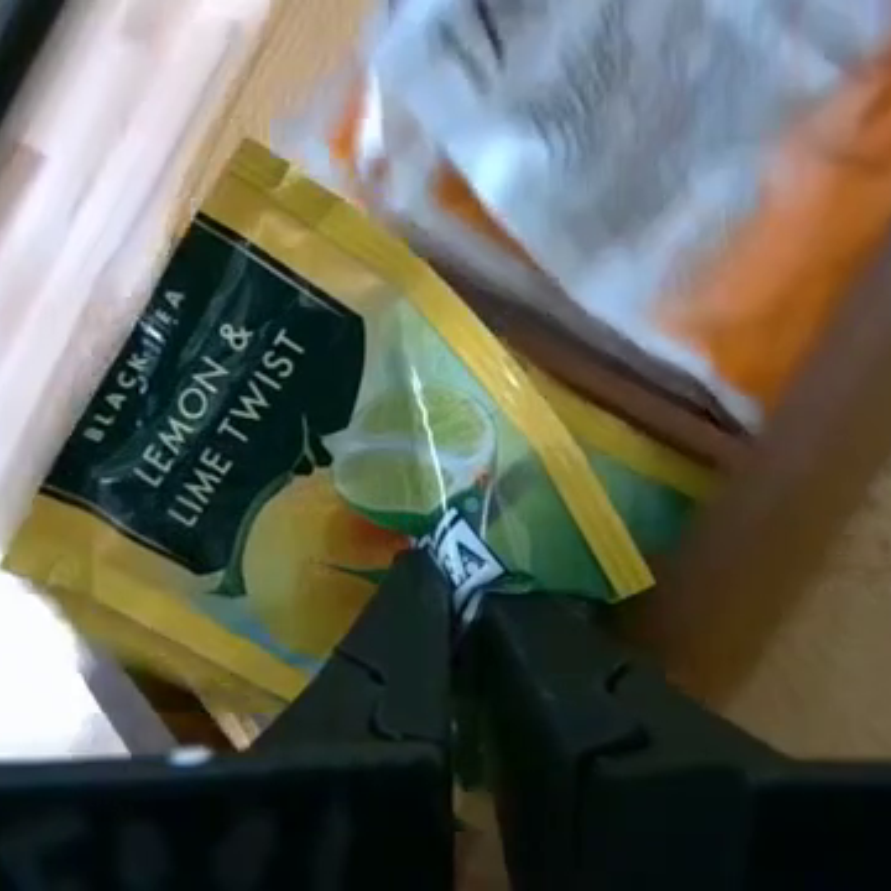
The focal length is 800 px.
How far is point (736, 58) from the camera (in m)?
0.12
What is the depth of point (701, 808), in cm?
4.3
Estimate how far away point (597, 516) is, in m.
0.10
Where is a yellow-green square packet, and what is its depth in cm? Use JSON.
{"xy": [320, 429], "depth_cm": 11.0}
